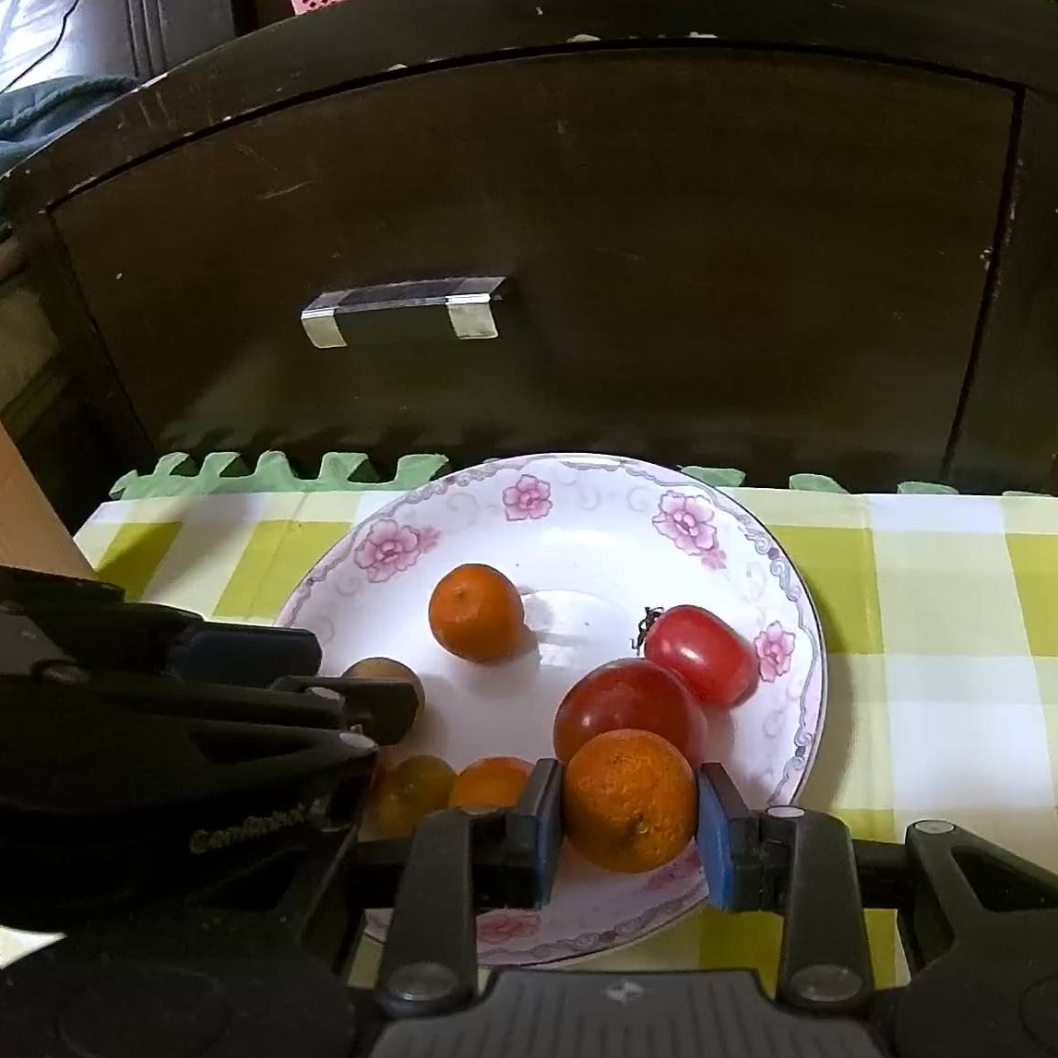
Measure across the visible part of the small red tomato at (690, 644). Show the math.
True size ≈ 3.6 cm
Opposite edges: (657, 617), (749, 692)
Size in the image = √((749 − 657)² + (692 − 617)²) = 119 px
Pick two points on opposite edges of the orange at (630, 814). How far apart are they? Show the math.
True size ≈ 3.1 cm
Opposite edges: (630, 729), (630, 872)
Size in the image = 872 − 729 = 143 px
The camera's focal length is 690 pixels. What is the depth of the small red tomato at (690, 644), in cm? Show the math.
Depth = focal length × true size / size in the image = 690 × 3.6 / 119 = 20.9 cm
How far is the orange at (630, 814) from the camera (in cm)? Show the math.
Depth = focal length × true size / size in the image = 690 × 3.1 / 143 = 15.0 cm
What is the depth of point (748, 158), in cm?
18.8
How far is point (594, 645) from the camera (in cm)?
23.4
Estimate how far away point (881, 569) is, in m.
0.245
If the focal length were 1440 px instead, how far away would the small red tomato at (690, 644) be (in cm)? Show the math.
Depth = focal length × true size / size in the image = 1440 × 3.6 / 119 = 43.6 cm
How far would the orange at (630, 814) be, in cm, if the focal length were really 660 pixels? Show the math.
Depth = focal length × true size / size in the image = 660 × 3.1 / 143 = 14.3 cm
